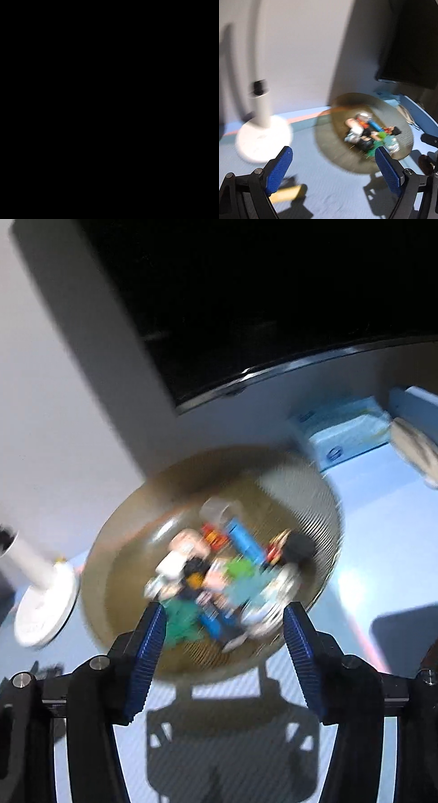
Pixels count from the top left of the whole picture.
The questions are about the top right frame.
distance camera the yellow block seen at (x=286, y=194)
Options: 0.288 metres | 0.506 metres | 0.889 metres | 0.164 metres
=> 0.164 metres
What's the extra depth of point (x=369, y=98) beyond point (x=367, y=192)?
Options: 0.484 metres | 0.102 metres | 0.047 metres | 0.222 metres
=> 0.222 metres
At what distance from the camera does the round woven tray seen at (x=334, y=156) appear?
Options: 0.266 metres | 0.540 metres | 0.187 metres | 0.379 metres
=> 0.266 metres
What's the spatial distance between point (x=392, y=68) and the light blue table seen at (x=334, y=200)?
Options: 0.091 metres | 0.410 metres | 0.193 metres
=> 0.410 metres
How far does the yellow block seen at (x=286, y=194) sit from point (x=367, y=192)?
Options: 0.093 metres | 0.174 metres | 0.027 metres | 0.050 metres
=> 0.174 metres
Which sits in front relative to the camera, point (x=293, y=57) or the light blue table seen at (x=334, y=200)?
Options: point (x=293, y=57) | the light blue table seen at (x=334, y=200)
=> the light blue table seen at (x=334, y=200)
Camera distance of point (x=310, y=175)?
Options: 0.136 metres | 0.214 metres
=> 0.214 metres
Point (x=369, y=98) from the round woven tray seen at (x=334, y=156), distance?
Options: 0.262 metres | 0.164 metres
=> 0.262 metres
